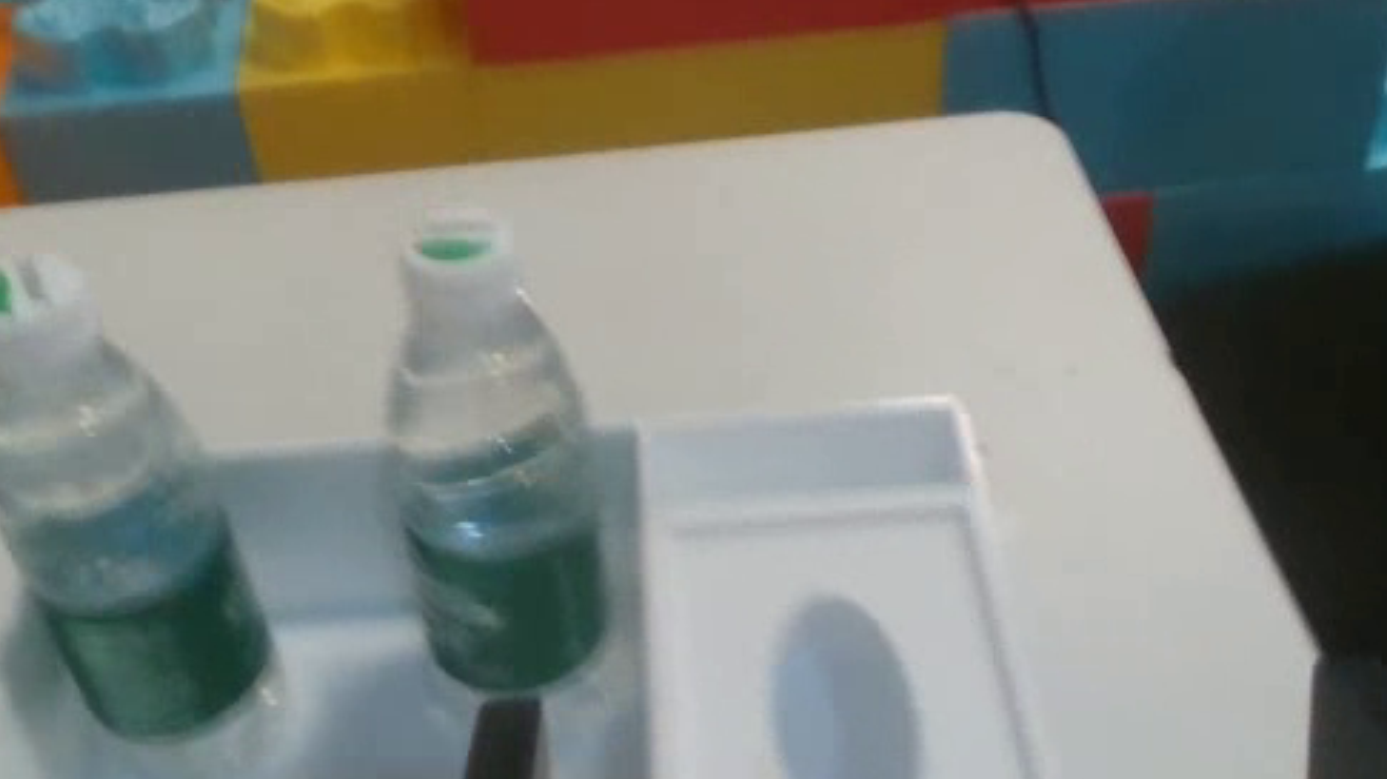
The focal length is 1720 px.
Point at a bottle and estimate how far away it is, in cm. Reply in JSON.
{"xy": [486, 420], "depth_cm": 47.4}
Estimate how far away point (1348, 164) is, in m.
1.171
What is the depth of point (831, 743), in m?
0.498
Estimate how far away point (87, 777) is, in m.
0.563
